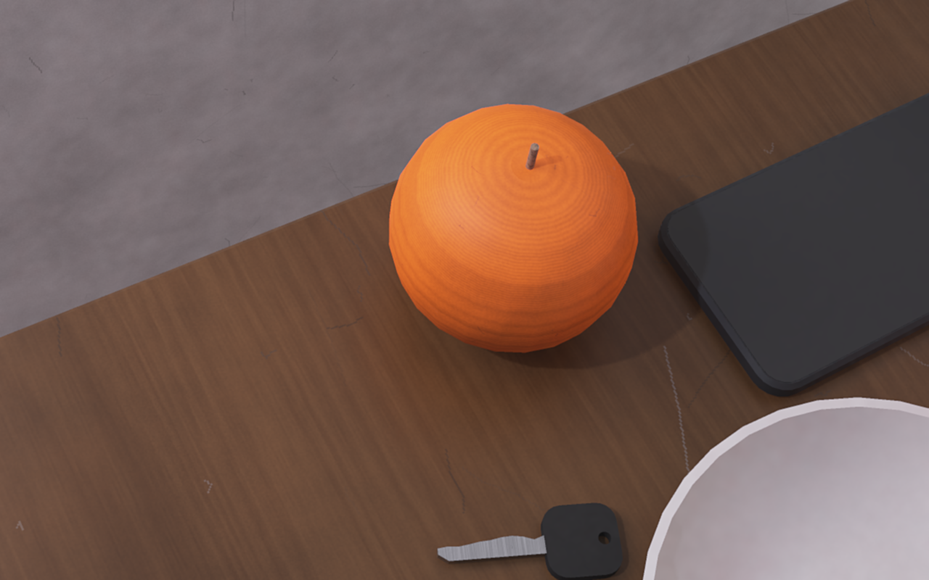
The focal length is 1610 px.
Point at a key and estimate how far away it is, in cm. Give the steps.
Position in the image: (557, 544)
Endpoints: (437, 552), (619, 539)
Apparent size = √((619 − 437)² + (552 − 539)²) = 182 px
Actual size ≈ 5.5 cm
Depth = focal length × actual size ÷ apparent size = 1610 × 5.5 ÷ 182 = 48.7 cm
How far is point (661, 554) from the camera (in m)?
0.455
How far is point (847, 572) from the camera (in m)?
0.486
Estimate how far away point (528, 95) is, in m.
1.058
